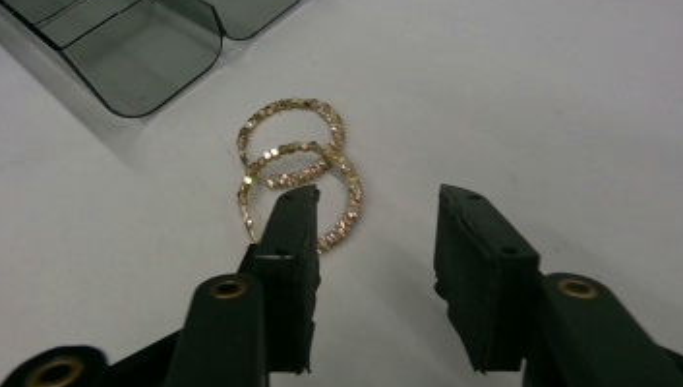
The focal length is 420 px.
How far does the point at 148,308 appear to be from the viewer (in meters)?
0.135

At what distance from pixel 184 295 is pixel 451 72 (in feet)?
0.436

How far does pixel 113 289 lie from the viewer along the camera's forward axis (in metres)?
0.141

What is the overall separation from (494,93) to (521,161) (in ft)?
0.110

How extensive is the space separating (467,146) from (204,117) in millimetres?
109

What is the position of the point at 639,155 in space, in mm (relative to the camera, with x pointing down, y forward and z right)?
(-13, 141, 101)

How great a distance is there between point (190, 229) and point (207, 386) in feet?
0.355

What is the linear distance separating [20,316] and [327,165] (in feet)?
0.381

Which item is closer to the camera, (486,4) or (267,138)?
(267,138)

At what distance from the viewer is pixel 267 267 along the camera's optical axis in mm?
71

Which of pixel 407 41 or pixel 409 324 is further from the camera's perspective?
pixel 407 41

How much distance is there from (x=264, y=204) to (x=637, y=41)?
6.42 inches

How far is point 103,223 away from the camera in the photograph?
0.156 metres

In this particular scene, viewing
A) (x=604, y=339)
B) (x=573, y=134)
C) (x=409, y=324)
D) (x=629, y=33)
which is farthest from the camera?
(x=629, y=33)

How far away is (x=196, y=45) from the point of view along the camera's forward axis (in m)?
0.204

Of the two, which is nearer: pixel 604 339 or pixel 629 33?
pixel 604 339

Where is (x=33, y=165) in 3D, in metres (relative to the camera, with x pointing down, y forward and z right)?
(-0.012, 0.178, -0.131)

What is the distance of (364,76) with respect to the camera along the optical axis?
7.07 inches

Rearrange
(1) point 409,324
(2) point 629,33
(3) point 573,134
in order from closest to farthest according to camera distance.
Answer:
(1) point 409,324
(3) point 573,134
(2) point 629,33

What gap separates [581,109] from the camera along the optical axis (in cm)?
15.5

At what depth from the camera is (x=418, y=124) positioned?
0.161m

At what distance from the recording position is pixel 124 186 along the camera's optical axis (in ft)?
0.540

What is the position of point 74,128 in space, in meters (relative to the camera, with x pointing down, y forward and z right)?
(-0.029, 0.187, -0.120)
